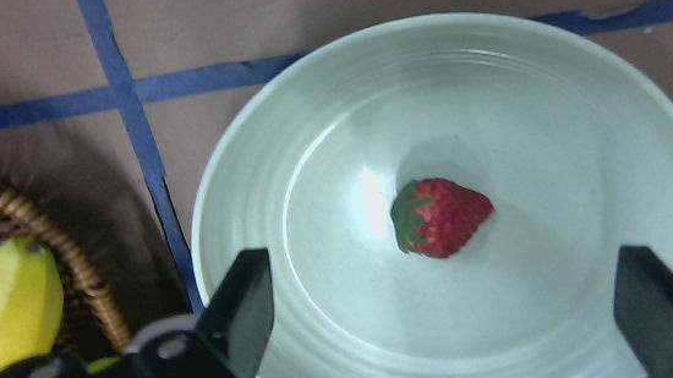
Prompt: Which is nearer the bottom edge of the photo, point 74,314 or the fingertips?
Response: point 74,314

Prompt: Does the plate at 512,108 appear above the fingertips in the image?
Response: yes

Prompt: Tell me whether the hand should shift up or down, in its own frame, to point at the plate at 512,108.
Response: up

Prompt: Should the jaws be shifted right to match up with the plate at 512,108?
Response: yes

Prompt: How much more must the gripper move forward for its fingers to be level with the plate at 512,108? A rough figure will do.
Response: 5 cm

